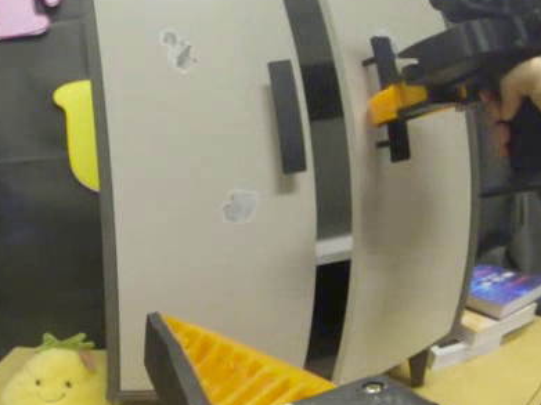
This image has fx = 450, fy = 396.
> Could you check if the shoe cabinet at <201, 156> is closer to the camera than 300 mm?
no
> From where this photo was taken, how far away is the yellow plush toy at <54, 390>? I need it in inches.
approximately 23.4 in
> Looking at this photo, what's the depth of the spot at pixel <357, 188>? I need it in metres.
approximately 0.601 m
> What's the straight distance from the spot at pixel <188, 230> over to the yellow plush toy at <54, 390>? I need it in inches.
approximately 14.4 in
